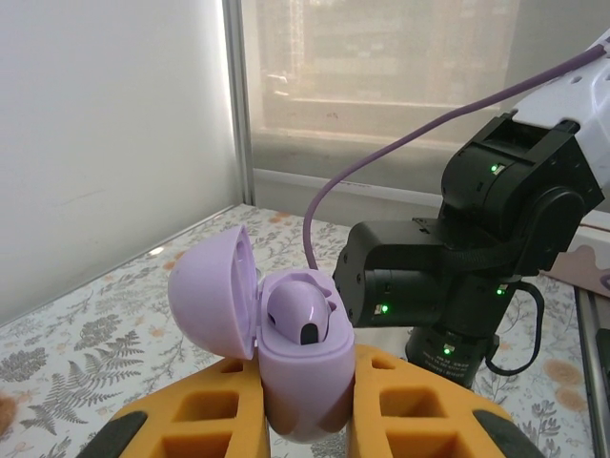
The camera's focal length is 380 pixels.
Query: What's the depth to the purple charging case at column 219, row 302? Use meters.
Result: Roughly 0.070 m.
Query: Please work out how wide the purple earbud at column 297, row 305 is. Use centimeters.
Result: Roughly 1.3 cm.
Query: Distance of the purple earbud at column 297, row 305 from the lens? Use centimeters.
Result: Roughly 7.5 cm.
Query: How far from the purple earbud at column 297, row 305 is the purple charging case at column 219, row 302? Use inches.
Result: Roughly 0.6 in.
